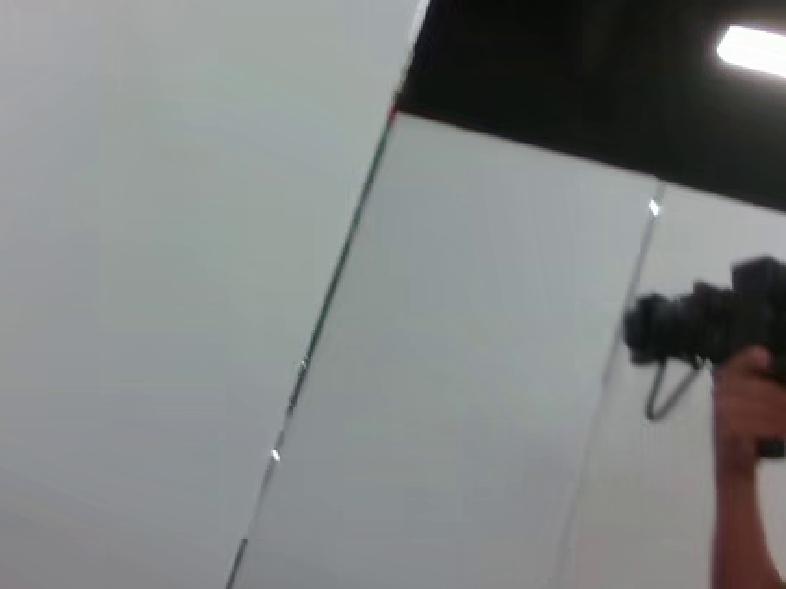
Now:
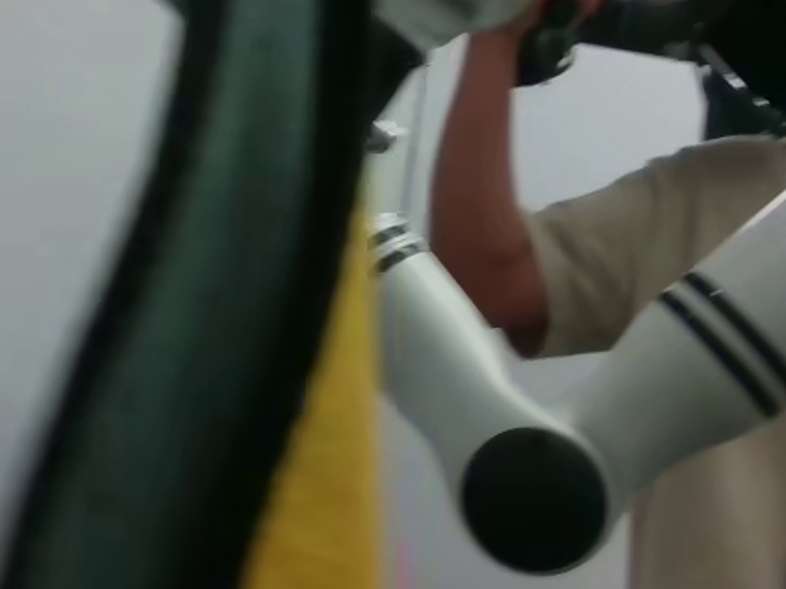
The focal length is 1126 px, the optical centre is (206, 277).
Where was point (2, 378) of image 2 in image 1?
[149, 492]
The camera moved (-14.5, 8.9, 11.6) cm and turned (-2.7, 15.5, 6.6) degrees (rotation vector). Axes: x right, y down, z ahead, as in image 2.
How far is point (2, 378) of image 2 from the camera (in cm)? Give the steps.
Same point in image 1: (149, 492)
Lens distortion: small
Without the rotation = (149, 492) rotated by (2.7, -15.5, -6.6) degrees = (-142, 470)
Parallax in x = -142 - 2 = -144 px
Pixels from centre = -142 - 206 = -348 px
Depth = (focal length * move right - pixels from centre * move ahead) / parallax = (1126 * (-14.5) - (-348) * 11.6) / (-144) = (-16327 - (-4036.8)) / (-144) = -12290.2 / (-144) = 85.3 cm
